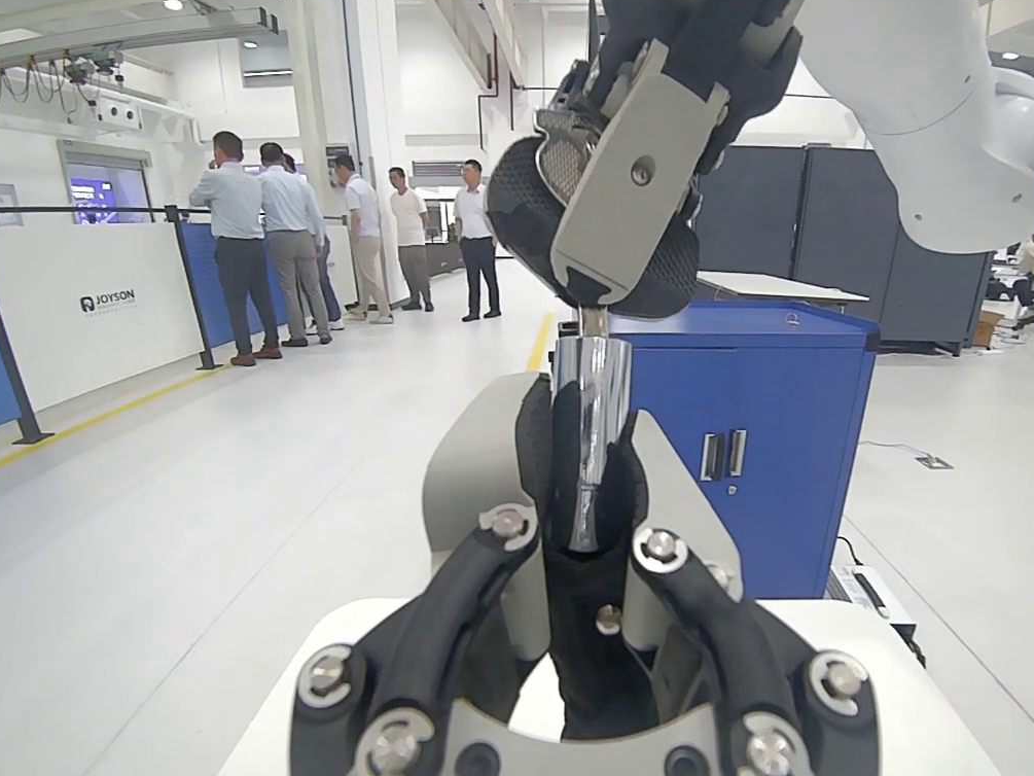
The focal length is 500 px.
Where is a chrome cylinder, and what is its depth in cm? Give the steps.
Pixel: (594, 366)
Endpoints: (588, 552), (593, 319)
Size in the image = sqrt((593 - 588)**2 + (552 - 319)**2) = 233 px
Actual size ~ 5.5 cm
Depth = focal length * actual size / size in the image = 500 * 5.5 / 233 = 11.8 cm
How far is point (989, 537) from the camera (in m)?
1.739
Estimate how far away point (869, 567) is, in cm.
150.4
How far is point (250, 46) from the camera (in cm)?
510.9
